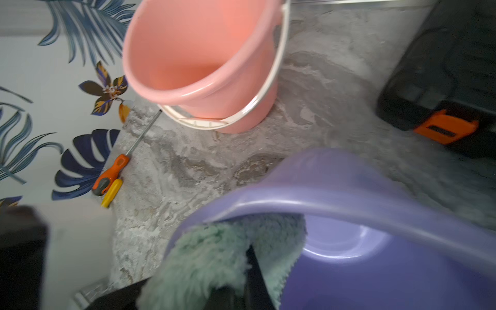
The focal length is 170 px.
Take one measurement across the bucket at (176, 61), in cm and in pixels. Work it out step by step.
Physical size ≈ 19.8 cm
Edges: (123, 66), (279, 66)
Size in the image = 279 - 123 = 156 px
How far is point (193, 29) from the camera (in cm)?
29.5
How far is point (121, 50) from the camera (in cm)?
49.1
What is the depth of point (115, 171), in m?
0.416
